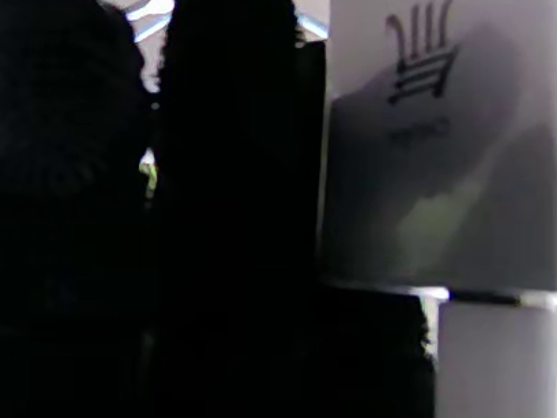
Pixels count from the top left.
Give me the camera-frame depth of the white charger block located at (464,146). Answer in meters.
I'd say 0.091 m.
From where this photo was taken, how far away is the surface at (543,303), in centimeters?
Somewhere near 8.7 cm.
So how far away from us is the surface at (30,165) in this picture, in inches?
The depth is 2.9 in.
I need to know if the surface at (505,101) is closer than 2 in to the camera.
No
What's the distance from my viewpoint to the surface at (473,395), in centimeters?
That's 9.4 cm.
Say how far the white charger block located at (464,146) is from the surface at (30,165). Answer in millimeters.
About 49 mm, straight-line.
